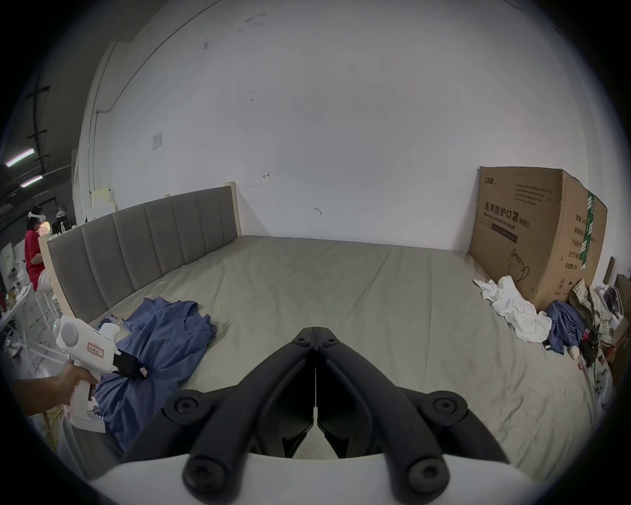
Please tell me the depth of pixel (x=224, y=203) as seen from the camera.
A: 506 millimeters B: 1093 millimeters
Answer: B: 1093 millimeters
How much farther off is pixel (x=348, y=210) than pixel (x=415, y=324)?
A: 603 millimeters B: 2232 millimeters C: 4291 millimeters D: 1160 millimeters
Answer: A: 603 millimeters
From this vantage point, how far off is pixel (x=336, y=148)?
A: 1636 millimeters B: 914 millimeters C: 285 millimeters D: 511 millimeters
Answer: B: 914 millimeters
is pixel (x=244, y=205) behind pixel (x=219, y=346) depth-wise
A: Yes B: No
Answer: A: Yes
For this image, determine the depth of pixel (x=306, y=186).
A: 1845 millimeters B: 1047 millimeters
Answer: B: 1047 millimeters
Estimate, in the real 3D scene, the distance from pixel (x=224, y=203) to pixel (x=336, y=148).
A: 383 millimeters B: 763 millimeters
Answer: B: 763 millimeters
